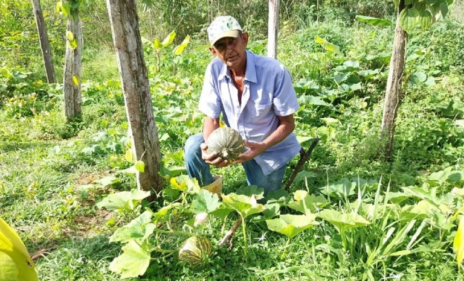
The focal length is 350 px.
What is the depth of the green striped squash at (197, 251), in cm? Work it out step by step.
Opposite edges: (178, 251), (211, 251)
Real span ≈ 21.3 cm
Apparent span = 211 - 178 = 33 px
Depth = focal length * real span / apparent span = 350 * 21.3 / 33 = 225.9 cm
